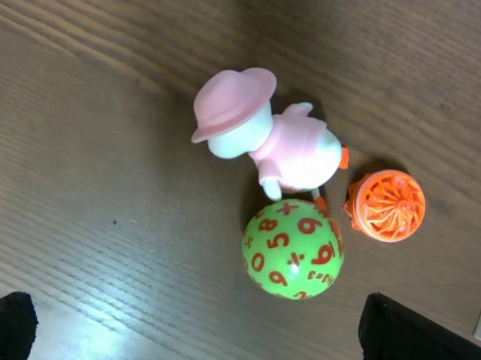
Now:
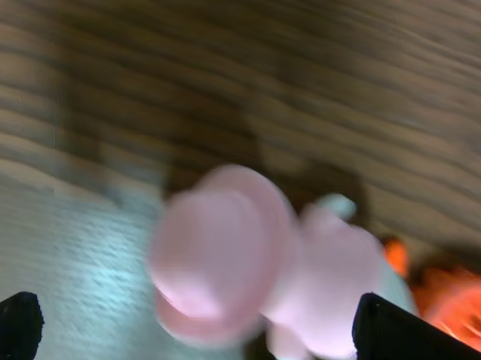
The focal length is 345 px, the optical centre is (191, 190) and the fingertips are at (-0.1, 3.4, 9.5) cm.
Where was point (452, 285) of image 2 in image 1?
[374, 172]
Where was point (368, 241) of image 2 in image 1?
[320, 122]
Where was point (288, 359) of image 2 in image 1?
[268, 179]
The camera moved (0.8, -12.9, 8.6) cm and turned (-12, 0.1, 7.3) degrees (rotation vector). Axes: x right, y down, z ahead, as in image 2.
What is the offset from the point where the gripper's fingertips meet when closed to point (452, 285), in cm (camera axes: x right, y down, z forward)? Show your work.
Same point in image 1: (374, 172)
Lens distortion: small
Corrected for the turn = (374, 172) rotated by (12, -0.1, -7.3) degrees = (372, 73)
Parallax in y = 73 - 285 = -212 px
Pixels from centre = 73 - 190 = -117 px
Depth = (focal length * move down - pixels from centre * move ahead) / parallax = (345 * (-12.9) - (-117) * 8.6) / (-212) = (-4450.5 - (-1006.2)) / (-212) = -3444.3 / (-212) = 16.2 cm
Right of the camera: about 12.5 cm
Down from the camera: about 4.5 cm
Offset = (right, down, depth) - fingertips = (12.5, 4.5, 16.2) - (-0.1, 3.4, 9.5) = (12.6, 1.1, 6.7) cm
Between the fingers? no
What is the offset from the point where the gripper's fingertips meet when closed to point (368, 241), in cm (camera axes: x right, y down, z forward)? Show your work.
Same point in image 1: (320, 122)
Lens distortion: small
Corrected for the turn = (320, 122) rotated by (12, -0.1, -7.3) degrees = (313, 25)
Parallax in y = 25 - 241 = -216 px
Pixels from centre = 25 - 190 = -165 px
Depth = (focal length * move down - pixels from centre * move ahead) / parallax = (345 * (-12.9) - (-165) * 8.6) / (-216) = (-4450.5 - (-1419)) / (-216) = -3031.5 / (-216) = 14.0 cm
Right of the camera = (x - centre x) * depth / focal length = (368 - 191) * 14.0 / 345 = 7.2 cm
Down from the camera = (y - centre y) * depth / focal length = (241 - 190) * 14.0 / 345 = 2.1 cm
Offset = (right, down, depth) - fingertips = (7.2, 2.1, 14.0) - (-0.1, 3.4, 9.5) = (7.3, -1.3, 4.5) cm
Between the fingers? no
